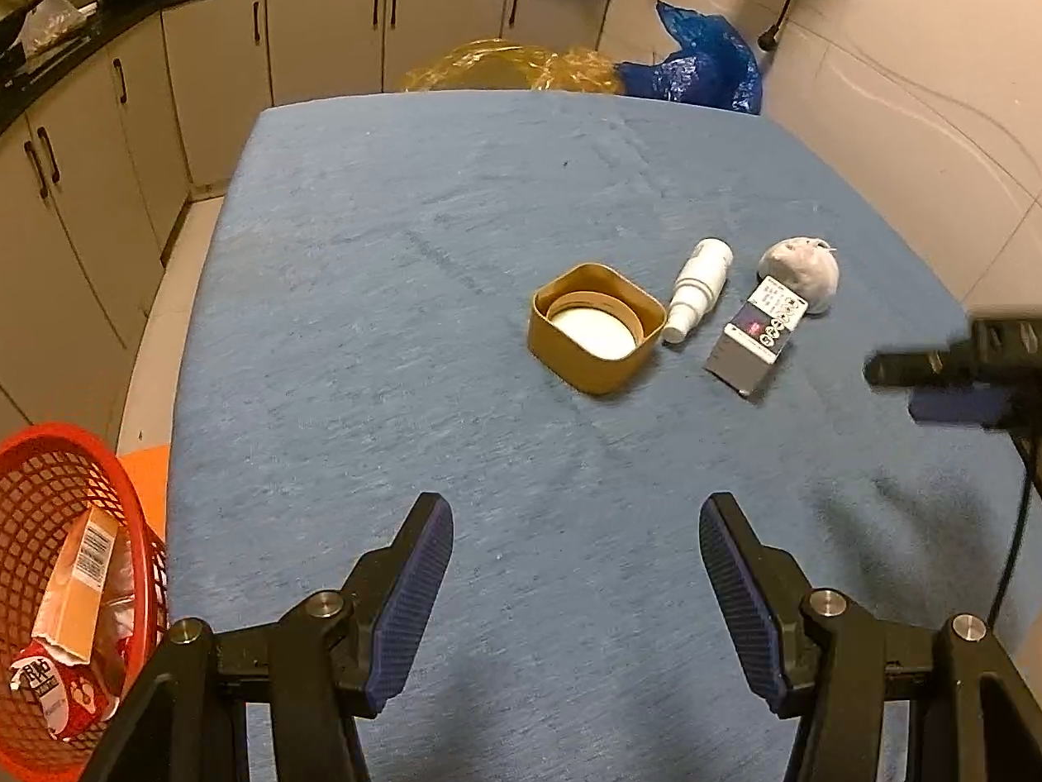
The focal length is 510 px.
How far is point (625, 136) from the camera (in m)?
0.501
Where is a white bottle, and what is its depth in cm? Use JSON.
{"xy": [697, 301], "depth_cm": 31.4}
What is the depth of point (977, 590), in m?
0.236
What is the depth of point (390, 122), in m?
0.435
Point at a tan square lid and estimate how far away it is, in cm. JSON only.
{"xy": [597, 327], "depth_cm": 30.2}
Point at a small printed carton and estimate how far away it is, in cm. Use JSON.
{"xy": [758, 338], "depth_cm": 28.6}
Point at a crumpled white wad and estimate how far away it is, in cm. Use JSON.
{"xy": [801, 274], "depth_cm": 34.5}
